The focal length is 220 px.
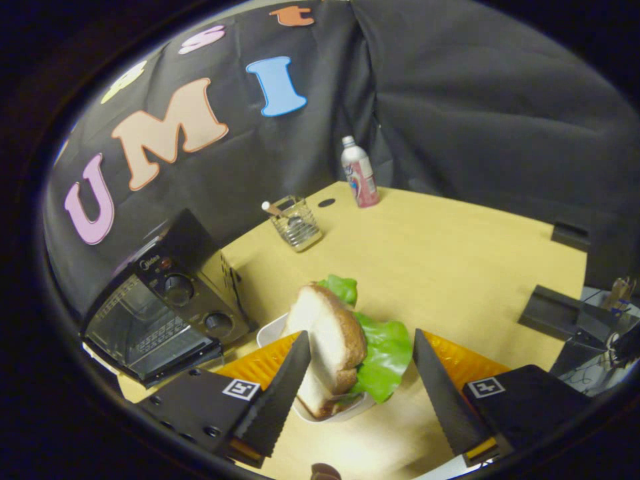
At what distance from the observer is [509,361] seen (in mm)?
114

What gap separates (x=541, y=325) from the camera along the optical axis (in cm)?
11.0

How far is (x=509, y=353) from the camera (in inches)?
4.76

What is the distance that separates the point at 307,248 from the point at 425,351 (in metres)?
0.36

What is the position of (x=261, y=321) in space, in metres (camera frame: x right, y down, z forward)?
(-0.094, 0.139, 0.305)

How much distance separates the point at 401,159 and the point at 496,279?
2.771 ft

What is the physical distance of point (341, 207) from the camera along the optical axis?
567 millimetres

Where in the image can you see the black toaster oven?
(168, 307)

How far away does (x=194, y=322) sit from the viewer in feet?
0.73

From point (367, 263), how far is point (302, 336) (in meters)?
0.22

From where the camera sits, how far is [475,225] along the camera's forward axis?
0.30 meters

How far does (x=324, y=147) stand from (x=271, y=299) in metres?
0.64

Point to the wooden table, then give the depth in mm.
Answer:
[469, 260], 247 mm

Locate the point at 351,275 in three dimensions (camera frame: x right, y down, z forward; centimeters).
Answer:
(4.6, 6.2, 32.4)

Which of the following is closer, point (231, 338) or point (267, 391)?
point (267, 391)

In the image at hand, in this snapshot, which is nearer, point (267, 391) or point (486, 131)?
point (267, 391)

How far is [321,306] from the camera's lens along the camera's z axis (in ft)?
0.46

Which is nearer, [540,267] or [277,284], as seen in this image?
[540,267]

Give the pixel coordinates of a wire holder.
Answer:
(297, 223)

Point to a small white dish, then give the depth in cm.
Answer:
(270, 331), 23.6 cm

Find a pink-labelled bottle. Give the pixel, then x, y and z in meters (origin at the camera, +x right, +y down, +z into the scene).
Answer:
(359, 175), at (0.085, -0.171, 0.474)

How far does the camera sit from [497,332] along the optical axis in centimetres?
14.8
